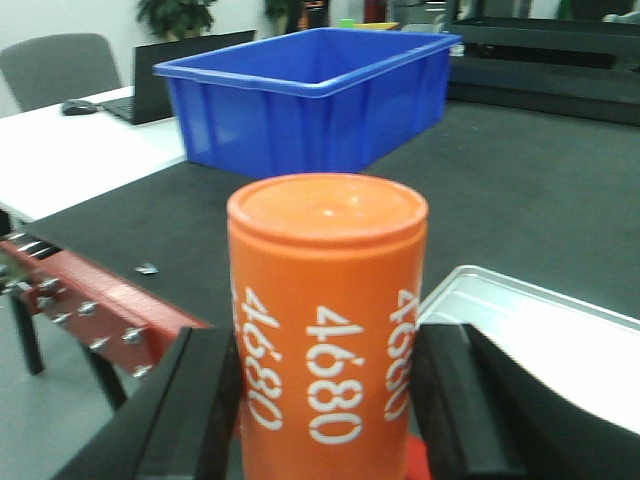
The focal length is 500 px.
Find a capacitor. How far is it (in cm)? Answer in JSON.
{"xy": [328, 290], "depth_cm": 9.1}
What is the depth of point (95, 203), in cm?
80.1
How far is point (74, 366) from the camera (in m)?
1.624
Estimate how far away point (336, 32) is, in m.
1.068
